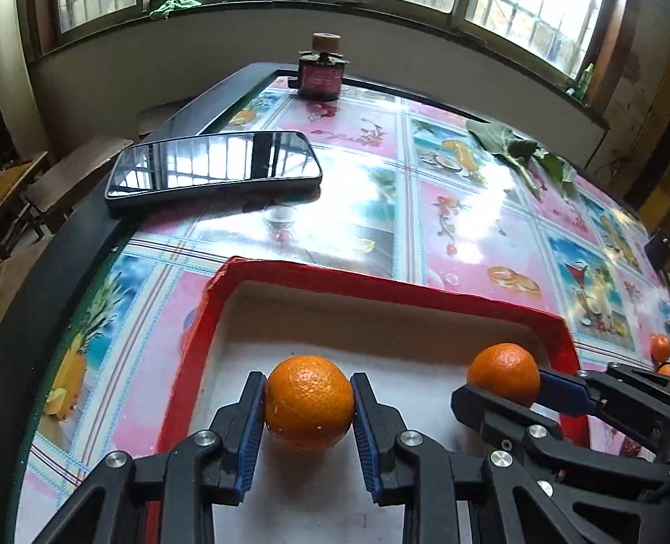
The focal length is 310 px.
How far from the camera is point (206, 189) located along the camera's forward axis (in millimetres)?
195

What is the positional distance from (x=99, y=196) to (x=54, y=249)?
0.190ft

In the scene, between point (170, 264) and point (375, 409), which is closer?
point (375, 409)

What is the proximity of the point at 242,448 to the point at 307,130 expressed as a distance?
28.9 centimetres

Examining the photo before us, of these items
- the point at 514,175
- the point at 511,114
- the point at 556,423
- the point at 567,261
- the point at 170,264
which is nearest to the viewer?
the point at 556,423

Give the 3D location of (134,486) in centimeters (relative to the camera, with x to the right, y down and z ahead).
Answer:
(-4.9, 5.3, 5.0)

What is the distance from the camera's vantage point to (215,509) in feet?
0.298

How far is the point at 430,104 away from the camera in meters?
0.412

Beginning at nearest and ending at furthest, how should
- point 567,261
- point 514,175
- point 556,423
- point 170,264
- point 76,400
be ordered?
1. point 556,423
2. point 76,400
3. point 170,264
4. point 567,261
5. point 514,175

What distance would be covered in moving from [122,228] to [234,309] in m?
0.114

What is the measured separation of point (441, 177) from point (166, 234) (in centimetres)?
24.0

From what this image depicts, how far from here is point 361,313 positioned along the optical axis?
0.152 m

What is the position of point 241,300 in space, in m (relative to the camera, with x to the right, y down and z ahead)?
(-0.046, 0.014, 0.144)

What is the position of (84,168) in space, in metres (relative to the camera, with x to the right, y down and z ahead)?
(-0.729, -0.335, 0.644)

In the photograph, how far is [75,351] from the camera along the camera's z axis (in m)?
0.120

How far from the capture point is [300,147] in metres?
0.241

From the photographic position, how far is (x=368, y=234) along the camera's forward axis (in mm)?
204

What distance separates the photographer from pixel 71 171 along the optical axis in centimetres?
63.4

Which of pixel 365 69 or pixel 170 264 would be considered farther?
pixel 365 69

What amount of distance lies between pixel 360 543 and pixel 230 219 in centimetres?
20.0

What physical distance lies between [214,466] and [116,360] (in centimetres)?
10.2

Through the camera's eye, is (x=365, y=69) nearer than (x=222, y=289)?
No

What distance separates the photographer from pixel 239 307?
14.4cm
